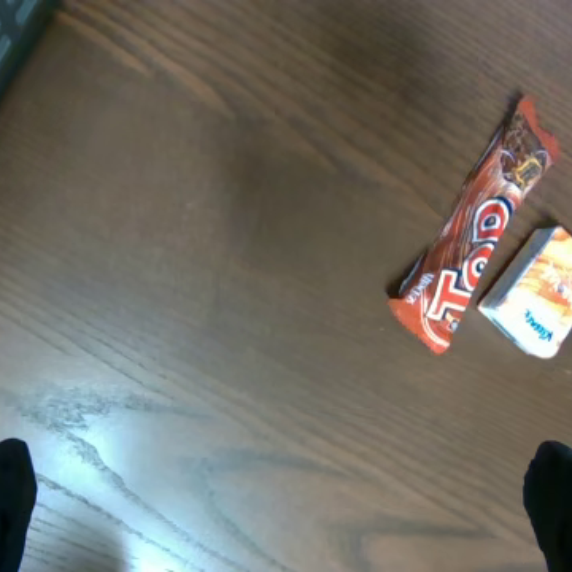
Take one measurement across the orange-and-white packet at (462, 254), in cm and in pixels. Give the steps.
Actual span ≈ 17.1 cm
Opposite edges: (413, 333), (541, 131)
Span in pixels = √((541 − 413)² + (333 − 131)²) = 239 px
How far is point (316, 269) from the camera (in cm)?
34.4
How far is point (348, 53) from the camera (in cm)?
34.8
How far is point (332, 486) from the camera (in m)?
0.34
